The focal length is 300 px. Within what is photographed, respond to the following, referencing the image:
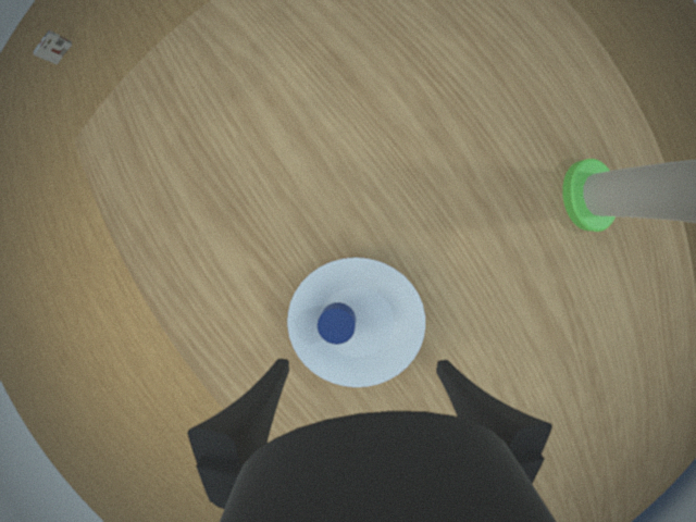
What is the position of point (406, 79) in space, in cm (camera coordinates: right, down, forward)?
(6.5, -20.1, 29.0)

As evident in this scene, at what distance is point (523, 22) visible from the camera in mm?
264

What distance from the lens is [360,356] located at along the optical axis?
12.97 inches

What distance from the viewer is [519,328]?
0.32 metres

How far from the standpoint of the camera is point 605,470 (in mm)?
343

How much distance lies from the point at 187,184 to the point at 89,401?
7.712 feet

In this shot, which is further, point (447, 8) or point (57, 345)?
point (57, 345)

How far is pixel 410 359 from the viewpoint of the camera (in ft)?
1.03

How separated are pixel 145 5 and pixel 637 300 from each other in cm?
249.8

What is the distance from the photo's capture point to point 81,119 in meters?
1.21

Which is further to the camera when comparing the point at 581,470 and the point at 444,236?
the point at 581,470

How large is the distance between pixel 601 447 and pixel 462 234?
19.82 inches

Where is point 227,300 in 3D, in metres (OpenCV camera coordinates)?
(-0.142, 0.047, 0.336)

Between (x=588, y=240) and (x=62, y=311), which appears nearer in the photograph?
(x=588, y=240)

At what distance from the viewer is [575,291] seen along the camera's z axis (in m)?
0.31

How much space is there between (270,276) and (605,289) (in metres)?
0.44

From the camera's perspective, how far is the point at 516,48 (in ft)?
0.89
